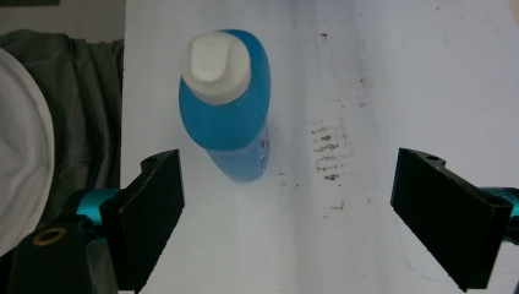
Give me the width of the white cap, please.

roughly 31 mm

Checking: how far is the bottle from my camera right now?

roughly 119 mm

